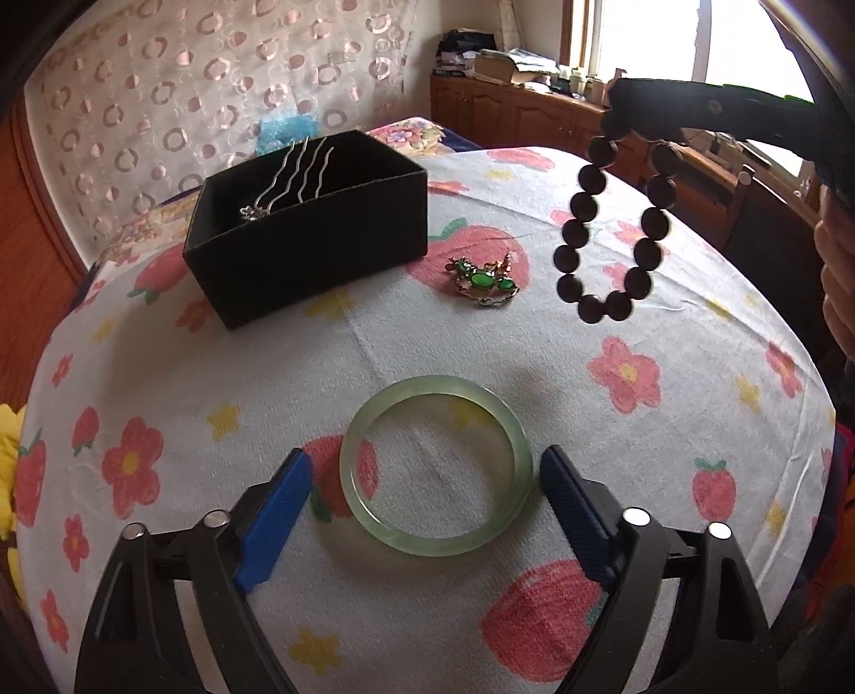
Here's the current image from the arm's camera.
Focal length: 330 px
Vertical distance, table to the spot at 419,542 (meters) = 0.000
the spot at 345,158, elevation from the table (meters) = 0.036
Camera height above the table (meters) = 0.120
